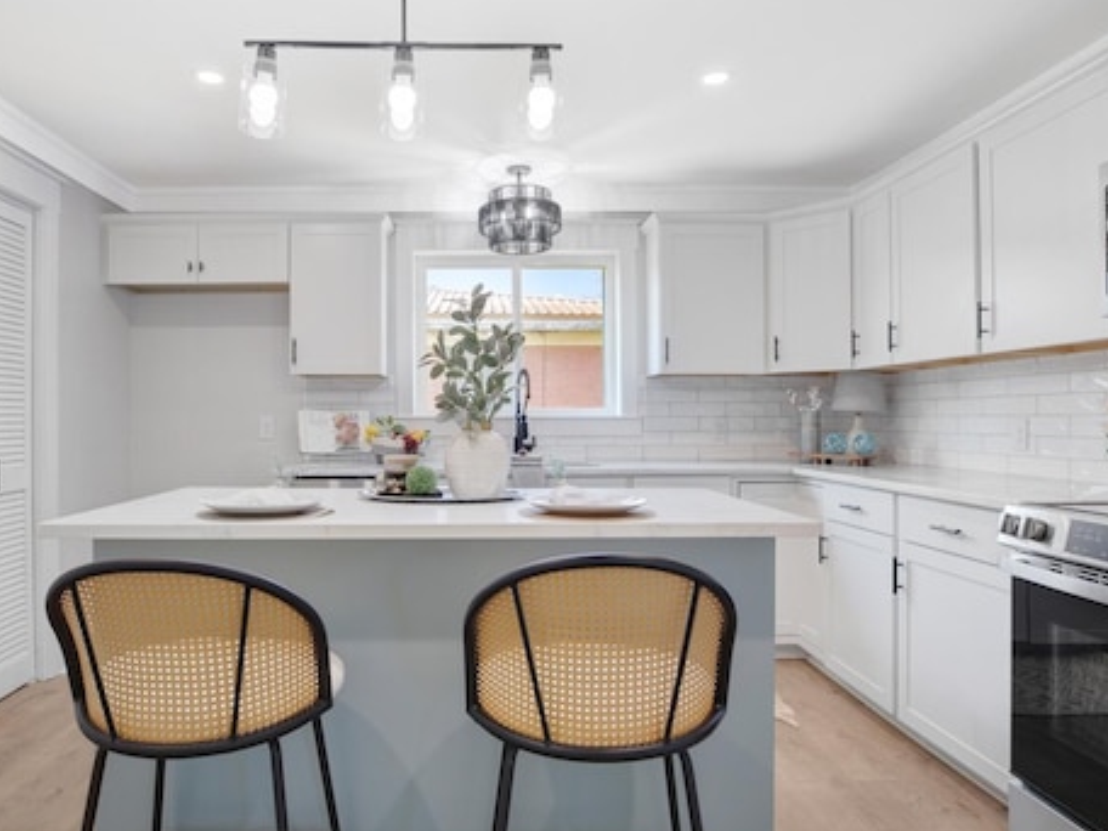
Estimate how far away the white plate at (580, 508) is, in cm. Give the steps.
Edges: (532, 508), (643, 507)
Physical size ≈ 24.5 cm
Size in the image = √((643 − 532)² + (508 − 507)²) = 111 px
Focal length ≈ 780 px
Distance from the camera = focal length × physical size / size in the image = 780 × 24.5 / 111 = 172.2 cm
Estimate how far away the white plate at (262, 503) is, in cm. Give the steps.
Edges: (203, 506), (321, 503)
Physical size ≈ 26.1 cm
Size in the image = √((321 − 203)² + (506 − 503)²) = 118 px
Distance from the camera = focal length × physical size / size in the image = 780 × 26.1 / 118 = 172.5 cm
